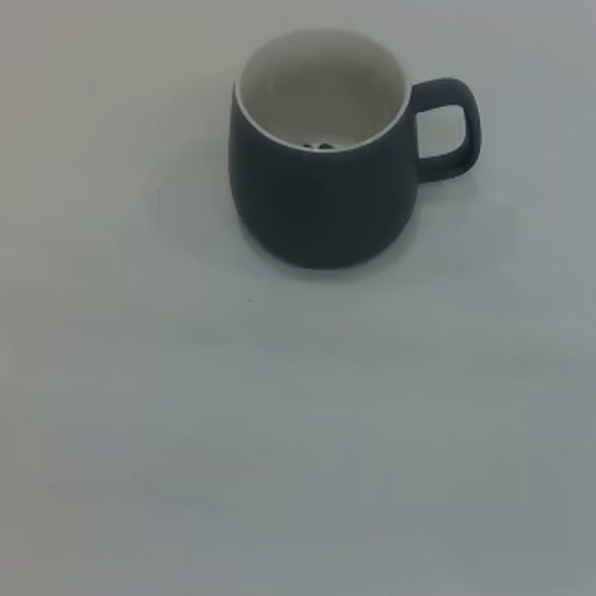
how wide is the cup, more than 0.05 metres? Yes.
